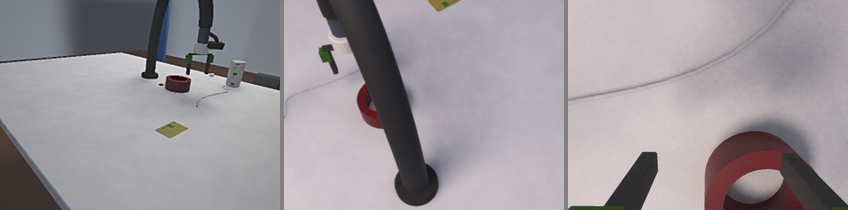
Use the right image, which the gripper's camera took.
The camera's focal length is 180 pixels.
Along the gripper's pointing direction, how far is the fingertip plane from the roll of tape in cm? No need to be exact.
3 cm

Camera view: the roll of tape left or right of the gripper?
right

